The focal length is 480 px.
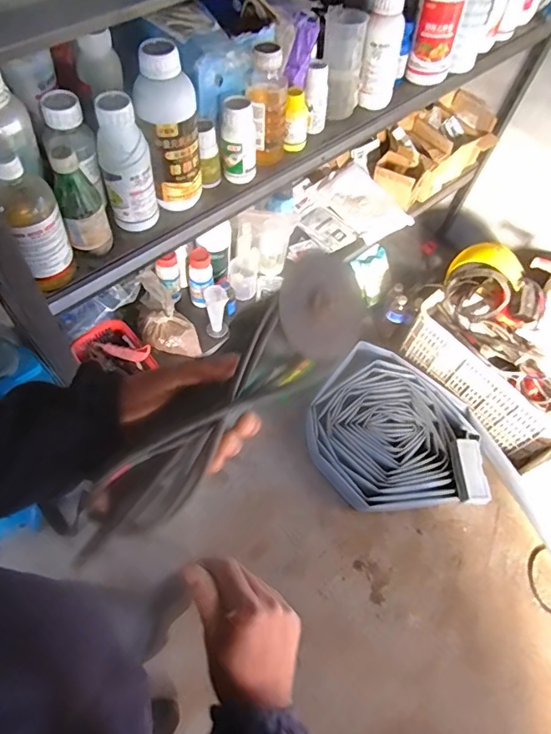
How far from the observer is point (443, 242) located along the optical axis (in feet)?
5.977

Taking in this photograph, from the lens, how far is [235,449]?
1.335 ft

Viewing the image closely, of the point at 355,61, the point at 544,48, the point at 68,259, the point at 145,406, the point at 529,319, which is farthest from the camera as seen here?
the point at 529,319

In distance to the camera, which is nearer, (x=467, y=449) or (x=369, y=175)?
(x=369, y=175)

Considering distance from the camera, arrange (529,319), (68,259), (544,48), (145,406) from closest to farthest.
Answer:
(145,406), (68,259), (544,48), (529,319)

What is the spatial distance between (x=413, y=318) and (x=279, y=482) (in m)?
0.745

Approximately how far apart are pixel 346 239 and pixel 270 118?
62.1cm

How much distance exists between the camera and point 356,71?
87.6cm

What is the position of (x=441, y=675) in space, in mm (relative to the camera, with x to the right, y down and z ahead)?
(469, 878, 1404)

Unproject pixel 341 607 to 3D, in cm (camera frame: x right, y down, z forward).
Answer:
(19.2, 71.7, 145.2)

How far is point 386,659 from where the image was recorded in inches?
55.31

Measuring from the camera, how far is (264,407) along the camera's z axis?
5.386ft

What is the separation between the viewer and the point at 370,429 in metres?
1.672

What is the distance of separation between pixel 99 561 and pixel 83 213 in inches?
41.23

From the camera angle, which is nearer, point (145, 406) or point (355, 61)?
point (145, 406)

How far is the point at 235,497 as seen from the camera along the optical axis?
1.524 meters

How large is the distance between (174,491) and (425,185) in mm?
1316

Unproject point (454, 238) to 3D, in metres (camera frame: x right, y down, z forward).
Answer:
(0.649, -0.467, 1.787)

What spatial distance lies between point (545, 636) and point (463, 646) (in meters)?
0.254

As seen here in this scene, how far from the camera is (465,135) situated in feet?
4.728

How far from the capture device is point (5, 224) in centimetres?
54.4

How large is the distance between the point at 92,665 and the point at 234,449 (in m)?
0.315

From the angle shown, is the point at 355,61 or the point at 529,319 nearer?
the point at 355,61
